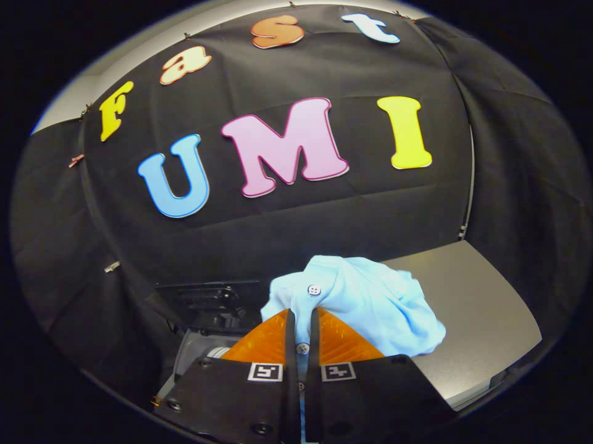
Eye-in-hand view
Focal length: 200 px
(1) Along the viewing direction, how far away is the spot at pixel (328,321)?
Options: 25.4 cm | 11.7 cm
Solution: 11.7 cm
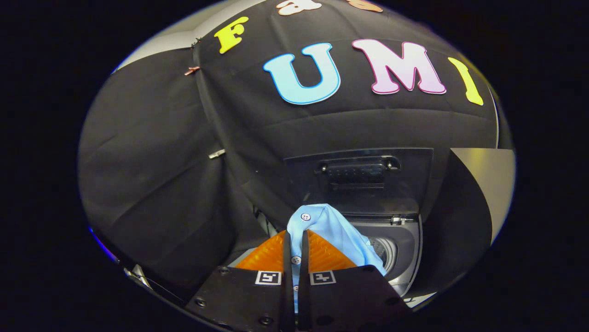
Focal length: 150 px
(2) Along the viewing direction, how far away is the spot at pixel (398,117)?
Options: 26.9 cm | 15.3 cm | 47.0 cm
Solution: 47.0 cm
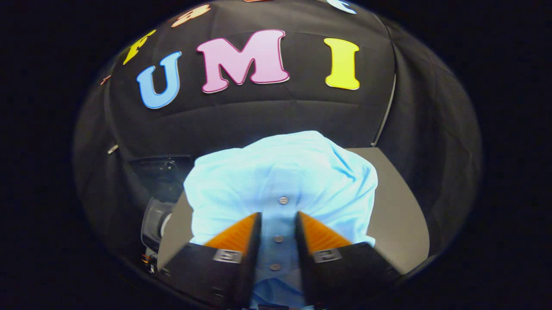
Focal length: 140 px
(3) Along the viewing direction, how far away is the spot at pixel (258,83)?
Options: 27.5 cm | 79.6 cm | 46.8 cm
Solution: 46.8 cm
